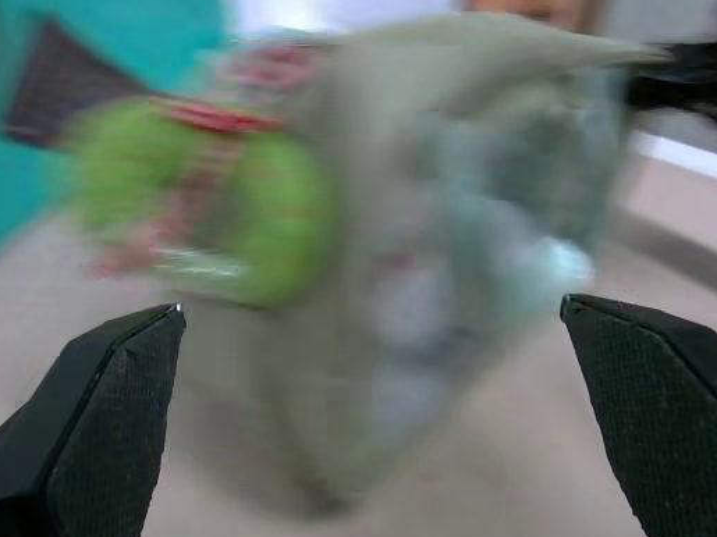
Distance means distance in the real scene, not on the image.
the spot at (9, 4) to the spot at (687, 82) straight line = 37.0 cm
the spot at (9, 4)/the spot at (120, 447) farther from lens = the spot at (9, 4)
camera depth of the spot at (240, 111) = 16.4 cm
